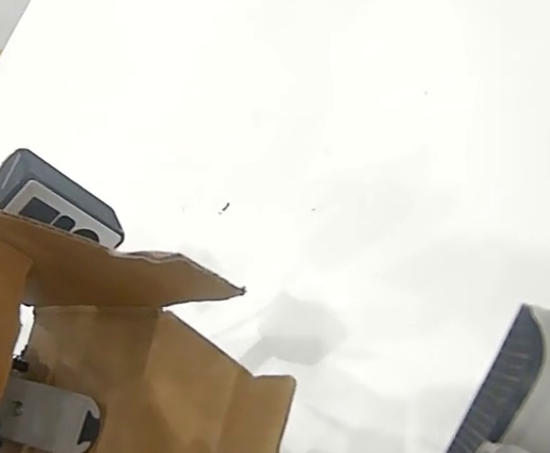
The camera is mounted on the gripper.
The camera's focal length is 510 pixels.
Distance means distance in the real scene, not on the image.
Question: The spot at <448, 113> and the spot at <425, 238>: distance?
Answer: In the real scene, the spot at <448, 113> and the spot at <425, 238> are separated by 0.091 meters, point to point.

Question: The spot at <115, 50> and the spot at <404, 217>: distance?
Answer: In the real scene, the spot at <115, 50> and the spot at <404, 217> are separated by 0.391 meters, point to point.

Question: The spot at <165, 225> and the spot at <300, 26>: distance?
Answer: In the real scene, the spot at <165, 225> and the spot at <300, 26> are separated by 0.204 meters, point to point.

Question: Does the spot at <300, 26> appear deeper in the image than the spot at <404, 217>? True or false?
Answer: true

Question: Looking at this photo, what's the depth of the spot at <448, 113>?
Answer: The picture puts the spot at <448, 113> at a depth of 0.378 meters.

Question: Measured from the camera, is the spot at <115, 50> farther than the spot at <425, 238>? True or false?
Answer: true

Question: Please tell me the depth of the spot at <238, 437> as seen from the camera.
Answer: In this image, the depth of the spot at <238, 437> is roughly 0.136 meters.

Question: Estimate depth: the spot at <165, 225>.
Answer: The picture puts the spot at <165, 225> at a depth of 0.443 meters.

